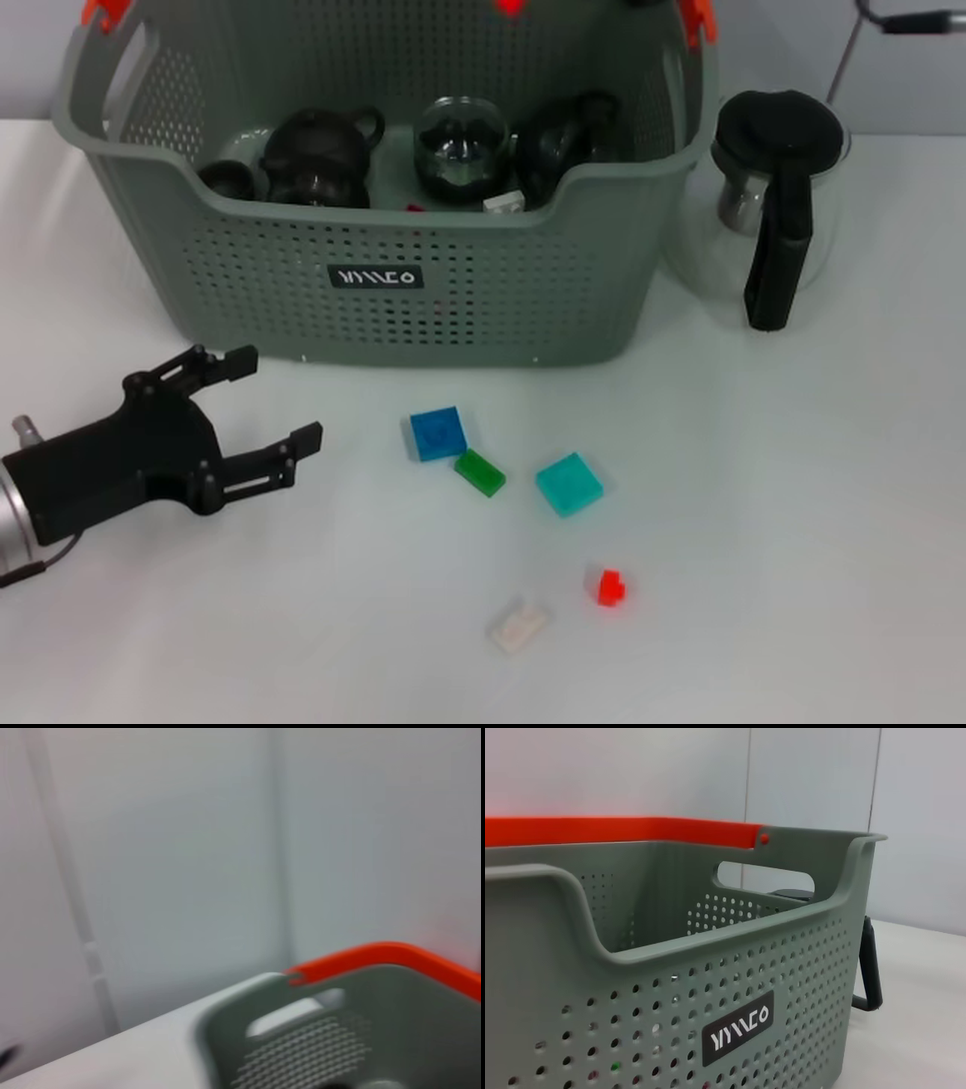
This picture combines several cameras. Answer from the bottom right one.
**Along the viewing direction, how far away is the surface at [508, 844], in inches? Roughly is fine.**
16 inches

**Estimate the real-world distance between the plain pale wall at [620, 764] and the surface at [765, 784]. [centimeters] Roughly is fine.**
24 centimeters

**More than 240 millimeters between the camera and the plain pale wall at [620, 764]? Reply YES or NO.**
YES

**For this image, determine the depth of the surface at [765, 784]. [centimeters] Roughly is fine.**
67 centimeters

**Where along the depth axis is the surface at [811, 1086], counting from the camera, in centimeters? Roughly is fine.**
34 centimeters

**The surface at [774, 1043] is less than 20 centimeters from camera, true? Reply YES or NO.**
NO

